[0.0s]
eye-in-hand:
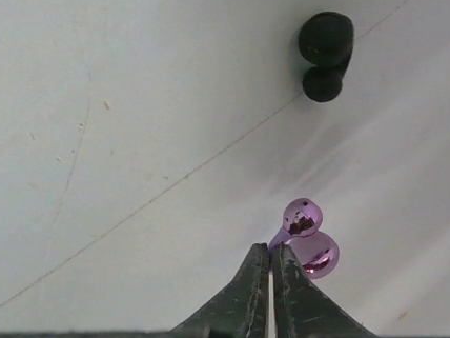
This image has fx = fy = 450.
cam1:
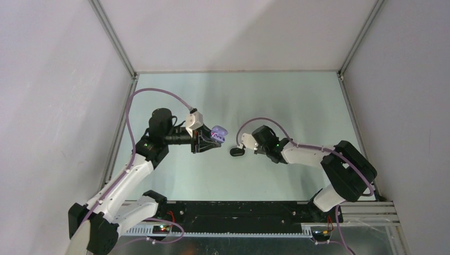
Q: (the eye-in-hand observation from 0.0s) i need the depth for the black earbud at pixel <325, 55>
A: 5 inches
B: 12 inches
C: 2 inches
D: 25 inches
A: A
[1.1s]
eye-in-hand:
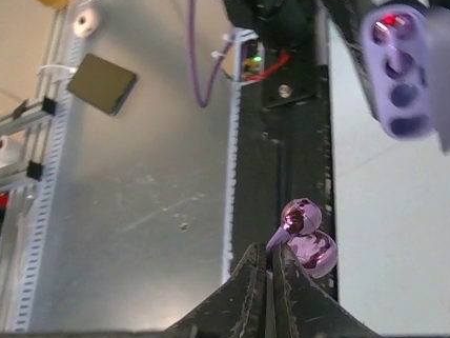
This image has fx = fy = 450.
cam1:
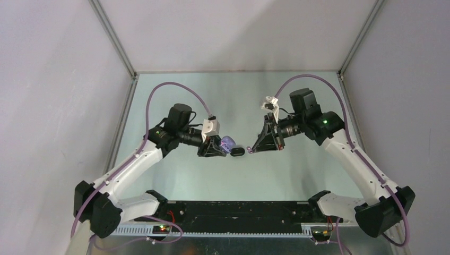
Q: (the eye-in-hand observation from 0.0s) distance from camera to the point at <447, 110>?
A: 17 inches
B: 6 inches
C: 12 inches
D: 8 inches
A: D
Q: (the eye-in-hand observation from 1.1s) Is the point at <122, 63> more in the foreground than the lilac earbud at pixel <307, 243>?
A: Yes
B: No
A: B
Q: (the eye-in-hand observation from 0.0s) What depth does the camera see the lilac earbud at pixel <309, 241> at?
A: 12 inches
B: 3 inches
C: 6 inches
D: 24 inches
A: C
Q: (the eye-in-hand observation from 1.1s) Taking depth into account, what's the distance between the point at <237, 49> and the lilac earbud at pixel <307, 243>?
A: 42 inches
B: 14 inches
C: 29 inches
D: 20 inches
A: D
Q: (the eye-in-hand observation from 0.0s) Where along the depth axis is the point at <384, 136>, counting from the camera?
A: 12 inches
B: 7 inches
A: B
